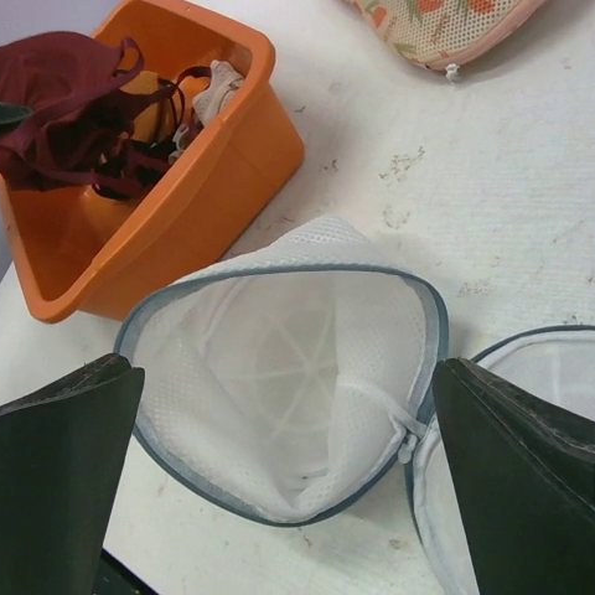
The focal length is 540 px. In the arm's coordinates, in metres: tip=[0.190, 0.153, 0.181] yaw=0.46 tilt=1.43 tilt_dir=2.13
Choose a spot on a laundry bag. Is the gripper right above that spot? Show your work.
Laundry bag: at (289, 343)
Going straight down, the gripper lands at: (491, 477)
Error right in the image ≈ -0.128 m
Error up in the image ≈ 0.110 m
Image right, in the arm's axes = (cos(yaw), sin(yaw)) = (cos(0.46), sin(0.46)) = (0.896, 0.444)
Image up, in the arm's axes = (-sin(yaw), cos(yaw)) = (-0.444, 0.896)
Move = error right × image right + error up × image up = -0.128 × (0.896, 0.444) + 0.110 × (-0.444, 0.896) = (-0.164, 0.042) m
Goal = tip + move = (0.190, 0.153) + (-0.164, 0.042) = (0.026, 0.195) m
Distance to move = √((-0.164)² + 0.042²) = 0.169 m
Lined up (within 0.02 m)? 0.169 ≥ 0.02, so no
